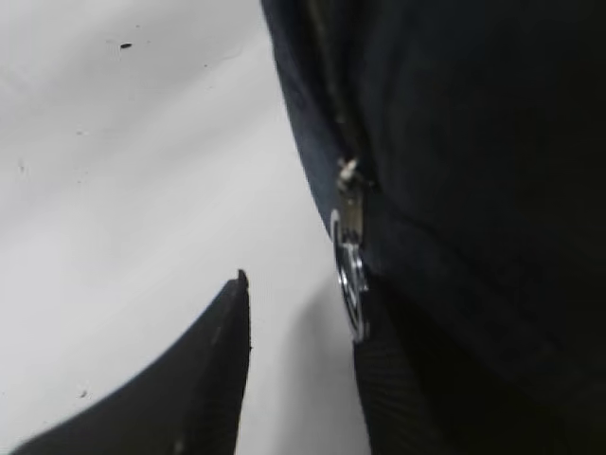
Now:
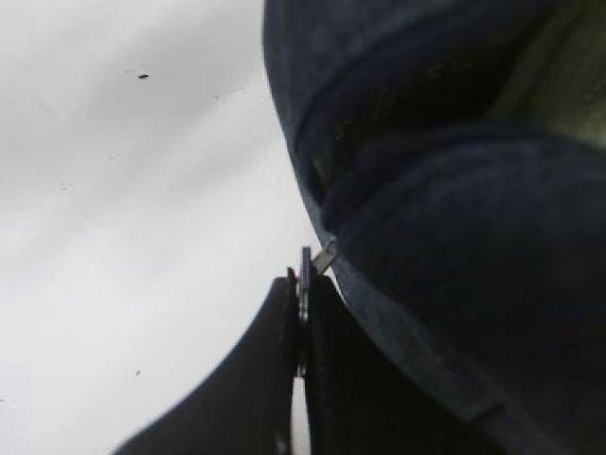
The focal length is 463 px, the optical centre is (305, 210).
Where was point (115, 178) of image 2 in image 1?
[80, 157]
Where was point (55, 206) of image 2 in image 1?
[9, 188]
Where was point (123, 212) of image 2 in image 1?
[86, 195]
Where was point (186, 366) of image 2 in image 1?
hidden
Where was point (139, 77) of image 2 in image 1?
[121, 46]
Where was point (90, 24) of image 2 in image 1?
out of view
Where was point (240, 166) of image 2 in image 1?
[228, 142]
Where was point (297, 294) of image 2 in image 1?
on the gripper
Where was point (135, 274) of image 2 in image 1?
[92, 269]
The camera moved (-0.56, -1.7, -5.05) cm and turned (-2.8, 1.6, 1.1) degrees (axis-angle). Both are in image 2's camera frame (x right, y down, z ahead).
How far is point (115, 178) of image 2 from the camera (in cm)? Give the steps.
Same point in image 1: (80, 157)
Lens distortion: small
Without the rotation = (80, 157) rotated by (2.8, -1.6, -1.1) degrees = (61, 138)
Shift in x = 61 - 115 = -54 px
Pixels from centre = 61 - 305 = -244 px
Depth = (focal length * move right - pixels from centre * move ahead) / shift = (463 * (-0.56) - (-244) * (-5.05)) / (-54) = (-259.28 - 1232.2) / (-54) = -1491.48 / (-54) = 27.6 cm
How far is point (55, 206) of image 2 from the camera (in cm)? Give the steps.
Same point in image 1: (9, 188)
Lens distortion: small
Without the rotation = (9, 188) rotated by (2.8, -1.6, -1.1) degrees = (-11, 171)
Shift in x = -11 - 55 = -66 px
Pixels from centre = -11 - 305 = -316 px
Depth = (focal length * move right - pixels from centre * move ahead) / shift = (463 * (-0.56) - (-316) * (-5.05)) / (-66) = (-259.28 - 1595.8) / (-66) = -1855.08 / (-66) = 28.1 cm
